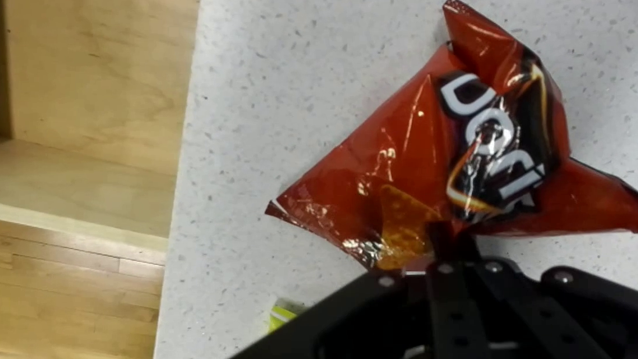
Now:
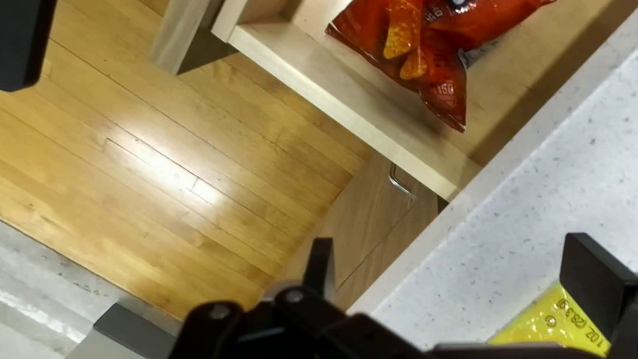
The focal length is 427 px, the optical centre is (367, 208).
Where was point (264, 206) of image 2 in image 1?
hidden
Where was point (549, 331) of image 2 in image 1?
hidden
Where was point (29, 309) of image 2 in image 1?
out of view
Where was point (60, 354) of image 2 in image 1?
out of view
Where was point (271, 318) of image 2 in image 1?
on the gripper
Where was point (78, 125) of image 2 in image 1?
out of view
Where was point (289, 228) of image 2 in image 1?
hidden
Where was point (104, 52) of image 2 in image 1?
out of view
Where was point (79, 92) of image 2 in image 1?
out of view
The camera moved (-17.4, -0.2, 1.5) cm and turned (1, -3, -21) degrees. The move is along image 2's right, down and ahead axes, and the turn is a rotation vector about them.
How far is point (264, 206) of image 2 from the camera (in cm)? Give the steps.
In image 1: hidden, so can't triangulate
Depth by eye: about 140.8 cm
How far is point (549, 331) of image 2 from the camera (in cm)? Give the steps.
In image 1: hidden, so can't triangulate
Depth by eye: about 23.2 cm
